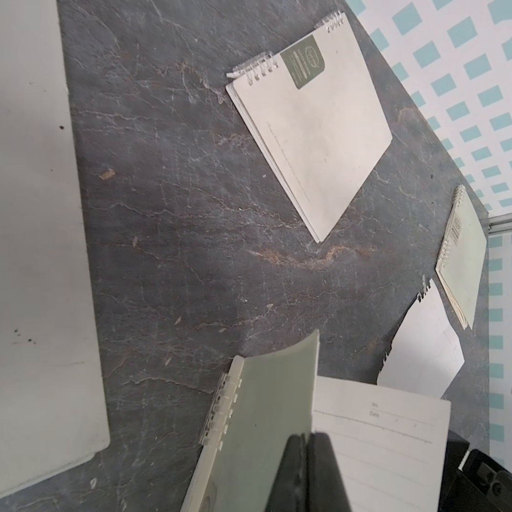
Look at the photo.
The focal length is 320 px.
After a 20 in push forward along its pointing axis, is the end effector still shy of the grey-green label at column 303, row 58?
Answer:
No
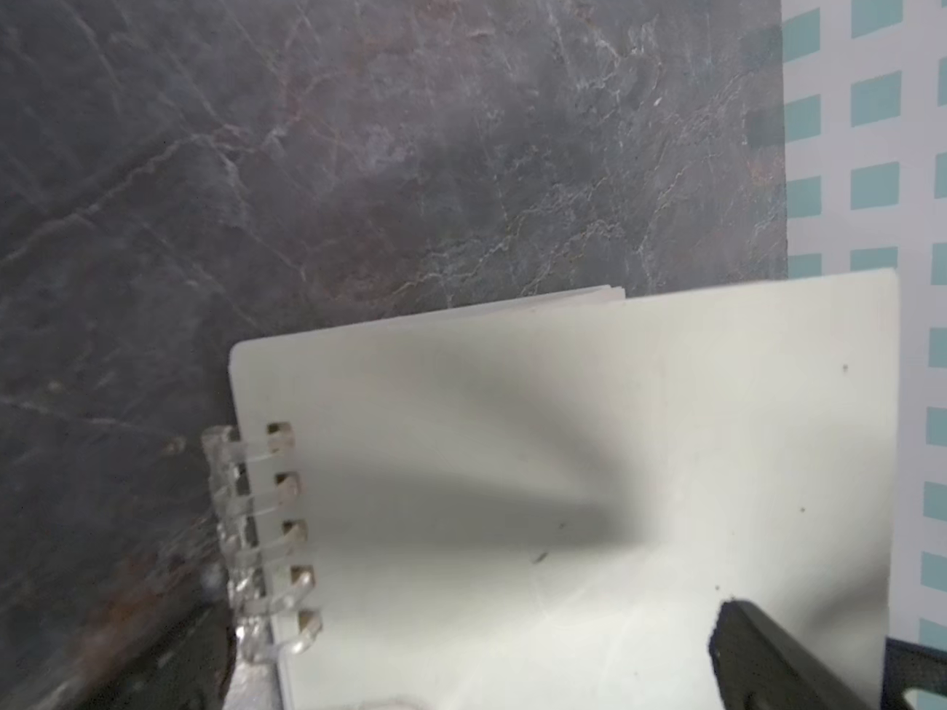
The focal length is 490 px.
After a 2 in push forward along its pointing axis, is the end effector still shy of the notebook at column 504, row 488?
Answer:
No
